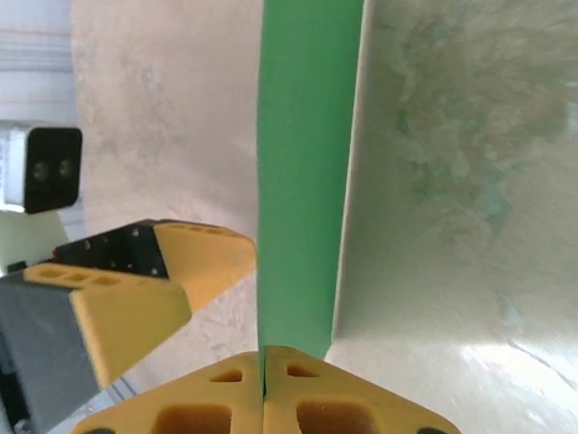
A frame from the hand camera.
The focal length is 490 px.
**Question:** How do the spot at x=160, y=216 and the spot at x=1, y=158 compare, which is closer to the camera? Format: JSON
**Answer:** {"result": "spot at x=1, y=158"}

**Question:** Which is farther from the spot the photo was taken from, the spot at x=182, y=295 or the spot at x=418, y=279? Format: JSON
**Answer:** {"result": "spot at x=418, y=279"}

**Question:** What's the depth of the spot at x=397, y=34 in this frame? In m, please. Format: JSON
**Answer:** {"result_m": 0.22}

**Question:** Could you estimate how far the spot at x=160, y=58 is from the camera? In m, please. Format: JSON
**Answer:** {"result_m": 0.40}

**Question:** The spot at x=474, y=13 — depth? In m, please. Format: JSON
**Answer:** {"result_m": 0.19}

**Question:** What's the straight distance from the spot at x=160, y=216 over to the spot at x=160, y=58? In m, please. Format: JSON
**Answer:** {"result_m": 0.14}

